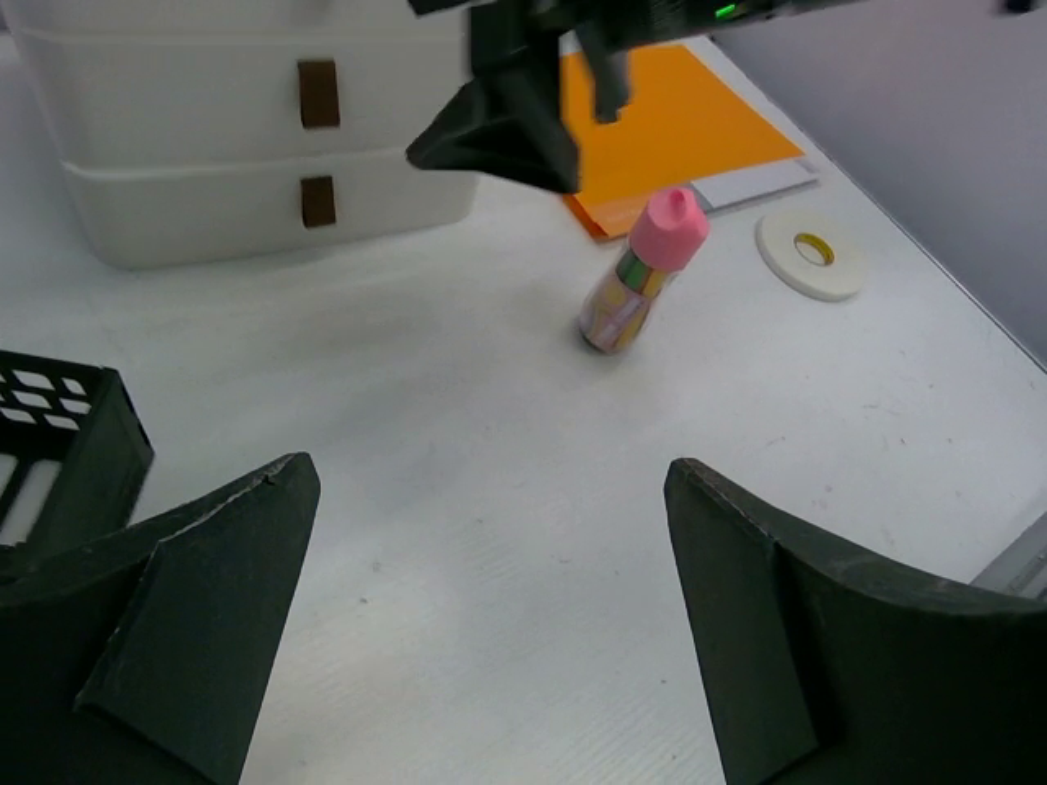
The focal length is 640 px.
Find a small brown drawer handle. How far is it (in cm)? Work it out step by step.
Position in the image: (318, 74)
Opposite edges: (316, 61), (320, 127)
Span in pixels = √((320 - 316)² + (127 - 61)²) = 66 px
True span ≈ 3.5 cm
Distance from the camera = focal length × true span / span in pixels = 640 × 3.5 / 66 = 33.9 cm
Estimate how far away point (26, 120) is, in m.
0.45
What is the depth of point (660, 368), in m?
0.49
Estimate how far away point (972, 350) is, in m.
0.60
